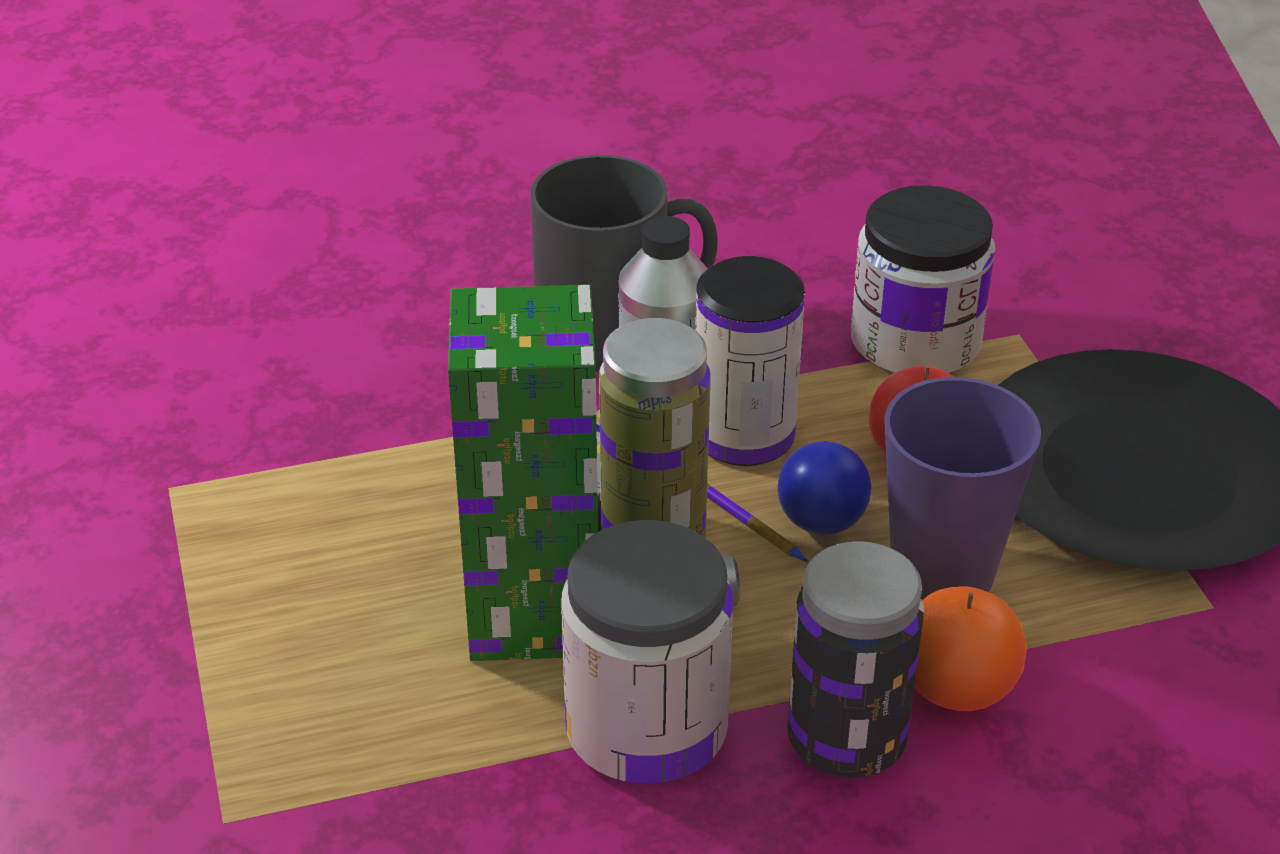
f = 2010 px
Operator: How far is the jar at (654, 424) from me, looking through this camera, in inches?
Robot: 44.3
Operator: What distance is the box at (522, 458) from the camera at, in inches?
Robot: 41.4
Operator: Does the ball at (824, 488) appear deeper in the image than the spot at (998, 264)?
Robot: no
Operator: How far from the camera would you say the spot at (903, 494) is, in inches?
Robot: 44.7
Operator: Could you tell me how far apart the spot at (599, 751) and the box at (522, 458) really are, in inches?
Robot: 6.4
